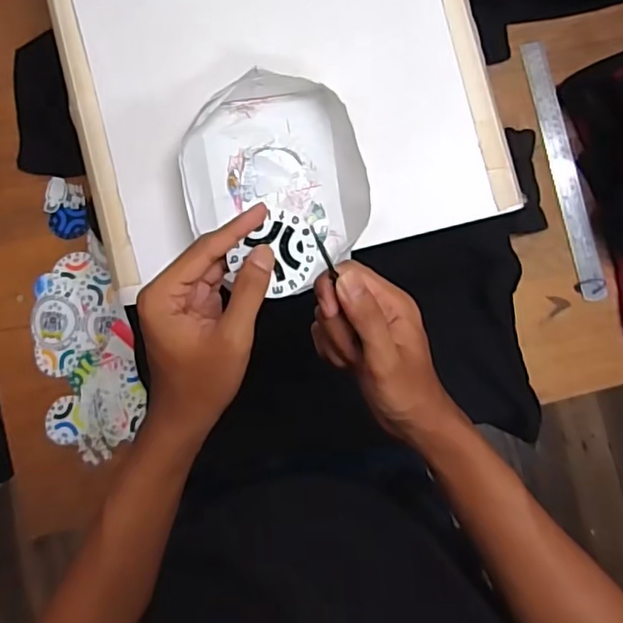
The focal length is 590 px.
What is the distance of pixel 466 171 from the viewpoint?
1.868ft

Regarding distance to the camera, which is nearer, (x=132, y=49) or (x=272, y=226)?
(x=272, y=226)

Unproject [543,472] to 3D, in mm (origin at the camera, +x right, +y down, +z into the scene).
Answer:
(574, 388, 1629)

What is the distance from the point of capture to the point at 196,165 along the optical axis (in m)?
0.53

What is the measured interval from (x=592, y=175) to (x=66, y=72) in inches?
24.59

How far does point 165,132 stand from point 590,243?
52.9 centimetres

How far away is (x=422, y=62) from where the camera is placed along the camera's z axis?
0.55 metres

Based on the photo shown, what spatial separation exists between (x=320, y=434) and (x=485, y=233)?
0.29 m

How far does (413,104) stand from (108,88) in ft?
0.97

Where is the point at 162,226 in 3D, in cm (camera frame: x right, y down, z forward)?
(-14.4, -8.5, 54.4)

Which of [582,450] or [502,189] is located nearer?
[502,189]

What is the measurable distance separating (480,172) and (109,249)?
36.4 cm

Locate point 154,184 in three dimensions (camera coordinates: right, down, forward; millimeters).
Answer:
(-152, -125, 540)

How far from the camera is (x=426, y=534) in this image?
459mm

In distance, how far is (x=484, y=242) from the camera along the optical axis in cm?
68.3

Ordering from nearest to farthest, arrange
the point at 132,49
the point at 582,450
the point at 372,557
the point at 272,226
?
the point at 272,226 < the point at 372,557 < the point at 132,49 < the point at 582,450

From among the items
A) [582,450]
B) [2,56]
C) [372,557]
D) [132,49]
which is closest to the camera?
[372,557]

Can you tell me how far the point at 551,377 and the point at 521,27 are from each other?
0.43 meters

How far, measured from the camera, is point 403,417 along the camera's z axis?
0.41 metres

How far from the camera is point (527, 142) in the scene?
71.7 cm

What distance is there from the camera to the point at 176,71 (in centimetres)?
53.6

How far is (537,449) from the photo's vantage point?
1629 millimetres

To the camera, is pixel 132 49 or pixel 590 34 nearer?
pixel 132 49
